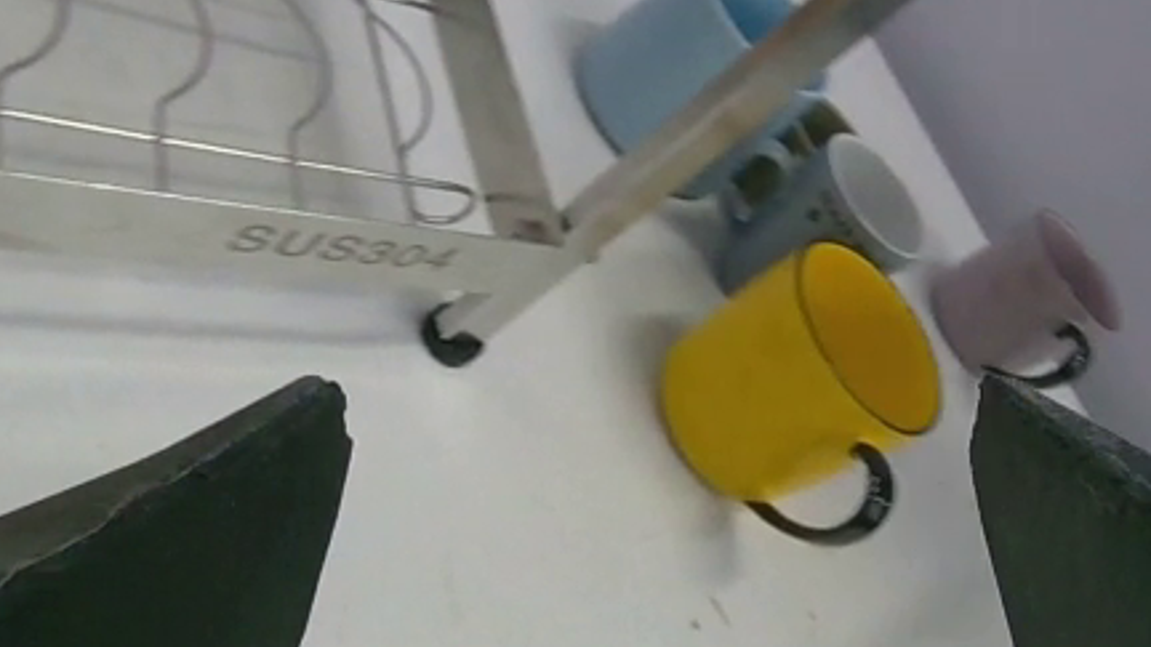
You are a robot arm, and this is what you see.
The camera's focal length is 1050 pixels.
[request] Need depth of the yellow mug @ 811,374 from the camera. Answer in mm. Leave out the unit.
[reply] 384
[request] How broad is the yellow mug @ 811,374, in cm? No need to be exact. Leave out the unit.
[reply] 12
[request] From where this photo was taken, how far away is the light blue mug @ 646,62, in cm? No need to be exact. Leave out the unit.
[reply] 49
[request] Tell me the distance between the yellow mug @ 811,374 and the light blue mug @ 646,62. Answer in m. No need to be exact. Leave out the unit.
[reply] 0.19
